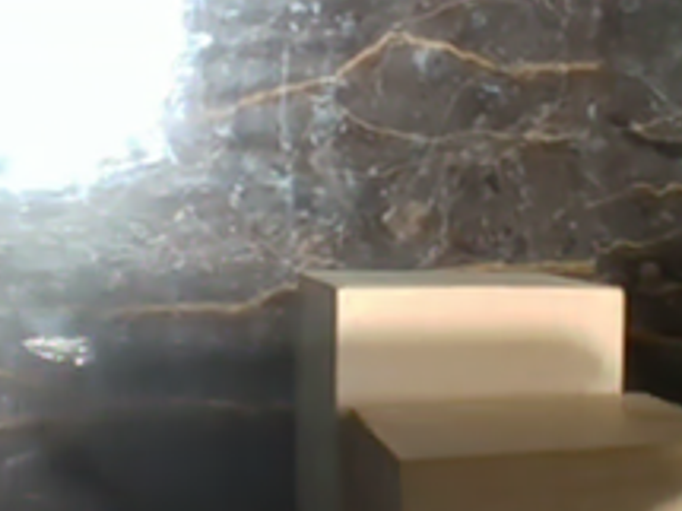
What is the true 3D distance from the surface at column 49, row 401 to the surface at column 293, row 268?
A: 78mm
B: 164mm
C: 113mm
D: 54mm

D

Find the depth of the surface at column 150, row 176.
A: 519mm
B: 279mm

B

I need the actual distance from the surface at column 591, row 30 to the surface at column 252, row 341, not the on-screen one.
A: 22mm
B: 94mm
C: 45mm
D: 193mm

B

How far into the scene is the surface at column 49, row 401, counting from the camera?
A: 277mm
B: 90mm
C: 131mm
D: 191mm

A

